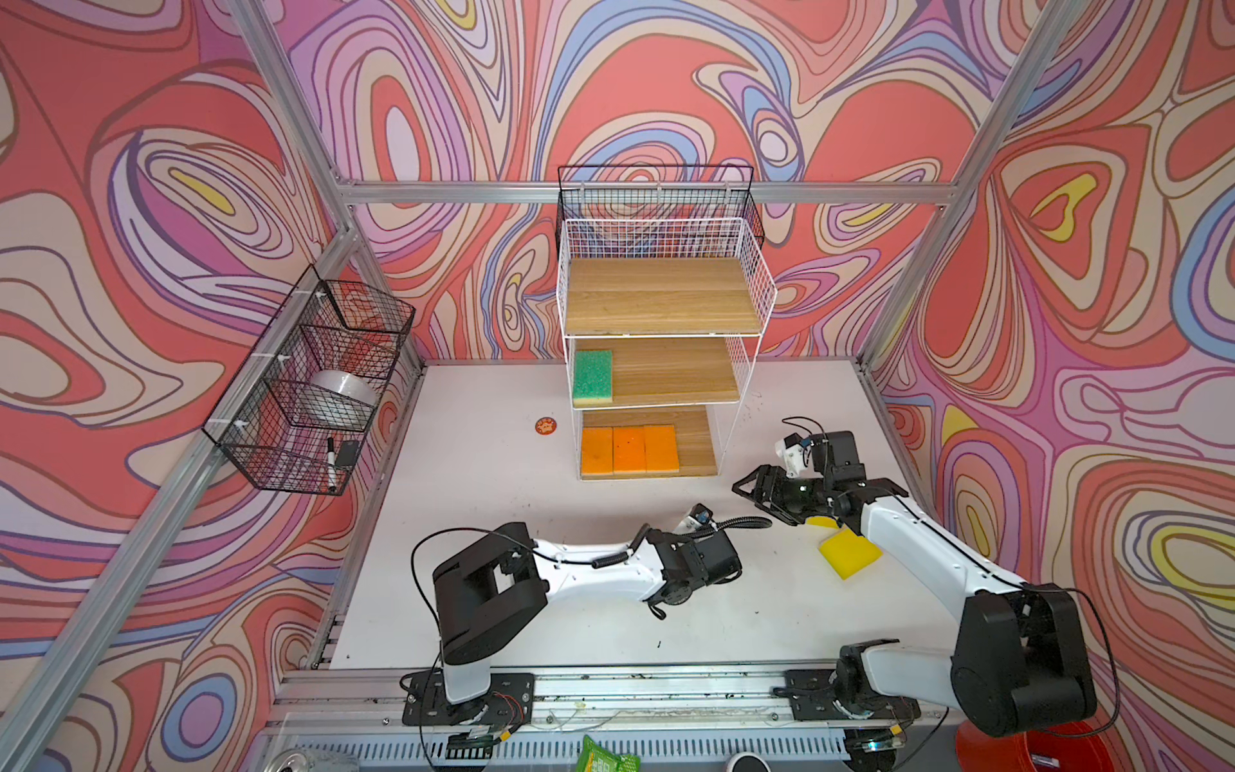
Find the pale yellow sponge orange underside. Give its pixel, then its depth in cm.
(661, 453), 102.4 cm
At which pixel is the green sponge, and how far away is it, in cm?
(593, 372), 84.6 cm
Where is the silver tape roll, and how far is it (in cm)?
(343, 392), 71.5 cm
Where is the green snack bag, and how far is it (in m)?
(592, 756), 0.685 m
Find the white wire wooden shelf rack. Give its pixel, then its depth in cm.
(680, 307), 74.0 cm
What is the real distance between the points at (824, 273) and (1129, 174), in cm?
51.0
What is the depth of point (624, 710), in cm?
73.8
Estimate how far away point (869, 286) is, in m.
1.128
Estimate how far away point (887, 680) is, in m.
0.611
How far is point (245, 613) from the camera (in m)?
0.693
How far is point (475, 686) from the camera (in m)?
0.608
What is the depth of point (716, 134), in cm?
88.4
